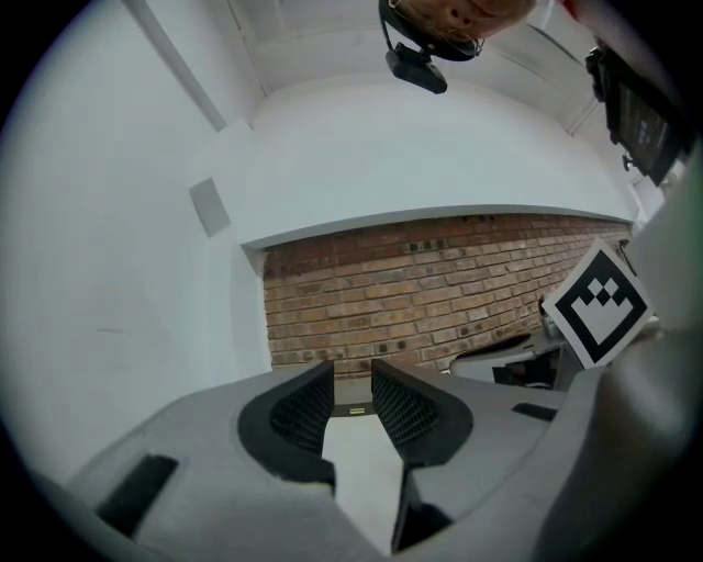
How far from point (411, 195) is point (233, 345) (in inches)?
35.24

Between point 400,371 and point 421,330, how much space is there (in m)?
0.639

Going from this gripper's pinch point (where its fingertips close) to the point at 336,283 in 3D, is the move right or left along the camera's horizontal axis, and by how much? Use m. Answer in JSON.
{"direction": "left", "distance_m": 0.076}

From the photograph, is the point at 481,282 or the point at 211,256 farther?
the point at 481,282

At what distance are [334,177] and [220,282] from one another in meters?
0.647

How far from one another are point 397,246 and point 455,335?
47.3 cm

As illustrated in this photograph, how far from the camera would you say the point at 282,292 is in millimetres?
737

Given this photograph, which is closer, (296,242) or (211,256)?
(211,256)

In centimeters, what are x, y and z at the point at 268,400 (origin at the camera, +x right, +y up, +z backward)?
(-3.6, -5.2, -5.8)

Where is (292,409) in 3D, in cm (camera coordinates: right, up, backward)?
(-2.9, -6.3, -6.5)

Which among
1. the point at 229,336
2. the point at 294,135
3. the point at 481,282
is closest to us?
the point at 229,336

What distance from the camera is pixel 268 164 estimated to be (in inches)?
28.01

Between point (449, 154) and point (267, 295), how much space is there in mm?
1145

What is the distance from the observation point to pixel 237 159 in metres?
0.667

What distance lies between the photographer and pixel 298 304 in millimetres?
719

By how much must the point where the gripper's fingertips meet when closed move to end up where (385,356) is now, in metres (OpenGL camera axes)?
(0.128, -0.265, -0.530)

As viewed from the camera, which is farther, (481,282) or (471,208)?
(481,282)

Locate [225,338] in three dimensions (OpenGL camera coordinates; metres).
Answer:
(-0.467, -0.221, -0.507)

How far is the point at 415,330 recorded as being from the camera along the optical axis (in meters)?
0.650

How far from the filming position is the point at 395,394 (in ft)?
0.262

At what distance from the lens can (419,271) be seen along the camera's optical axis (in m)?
0.702

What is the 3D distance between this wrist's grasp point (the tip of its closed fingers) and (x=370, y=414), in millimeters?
455

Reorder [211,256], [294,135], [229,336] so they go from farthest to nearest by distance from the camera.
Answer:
[294,135]
[211,256]
[229,336]

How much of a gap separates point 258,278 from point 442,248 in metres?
0.882

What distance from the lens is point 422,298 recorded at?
67.6cm

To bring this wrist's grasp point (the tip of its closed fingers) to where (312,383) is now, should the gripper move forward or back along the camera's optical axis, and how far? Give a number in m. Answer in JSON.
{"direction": "back", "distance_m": 0.028}

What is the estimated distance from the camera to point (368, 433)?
0.329 metres
